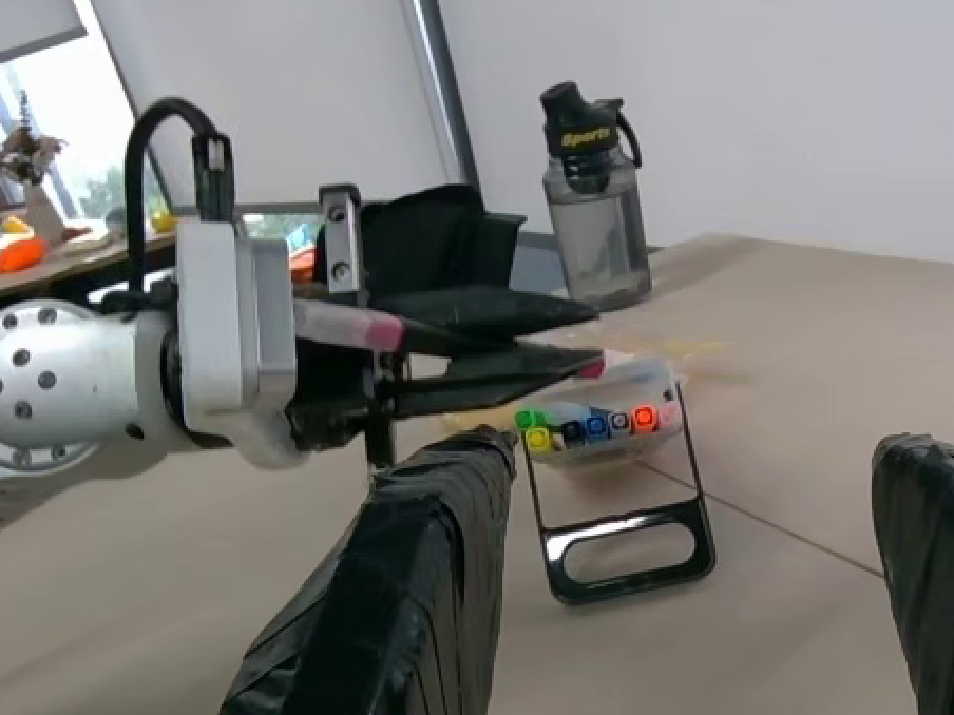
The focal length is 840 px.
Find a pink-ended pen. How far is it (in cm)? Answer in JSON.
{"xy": [326, 323], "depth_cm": 26.8}
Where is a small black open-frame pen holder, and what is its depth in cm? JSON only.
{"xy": [687, 513], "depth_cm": 37.6}
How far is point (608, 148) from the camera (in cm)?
71.0
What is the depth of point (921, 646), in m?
0.084
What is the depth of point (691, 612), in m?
0.352
